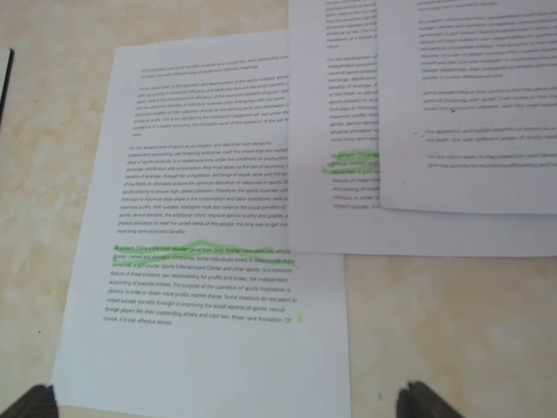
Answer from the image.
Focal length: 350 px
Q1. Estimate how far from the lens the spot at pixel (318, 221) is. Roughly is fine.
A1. The depth is 0.26 m.

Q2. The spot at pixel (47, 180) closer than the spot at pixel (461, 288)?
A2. nope

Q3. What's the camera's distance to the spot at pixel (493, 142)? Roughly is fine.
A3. Roughly 0.27 m from the viewpoint.

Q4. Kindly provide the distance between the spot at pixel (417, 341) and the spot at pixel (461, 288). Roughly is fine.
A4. My estimate is 0.04 m.

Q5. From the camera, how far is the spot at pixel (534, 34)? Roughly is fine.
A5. 0.30 m, roughly.

